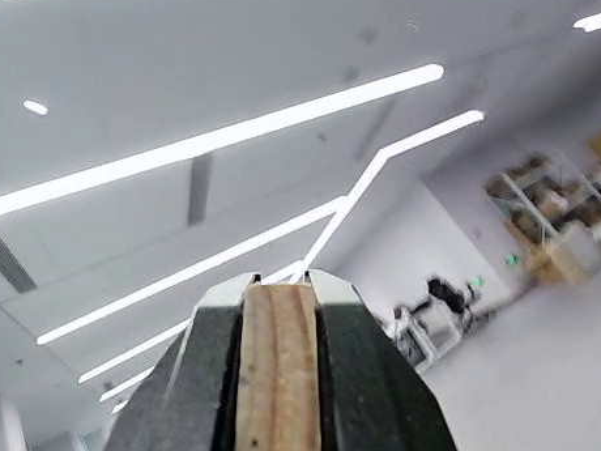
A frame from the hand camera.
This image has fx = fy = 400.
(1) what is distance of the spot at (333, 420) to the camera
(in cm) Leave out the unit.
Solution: 5.5
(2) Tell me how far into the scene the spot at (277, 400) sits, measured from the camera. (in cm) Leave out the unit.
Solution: 6.1
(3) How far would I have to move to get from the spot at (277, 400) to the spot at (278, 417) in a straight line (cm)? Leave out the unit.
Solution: 0.3
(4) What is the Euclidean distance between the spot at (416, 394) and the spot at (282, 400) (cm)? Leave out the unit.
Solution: 2.0
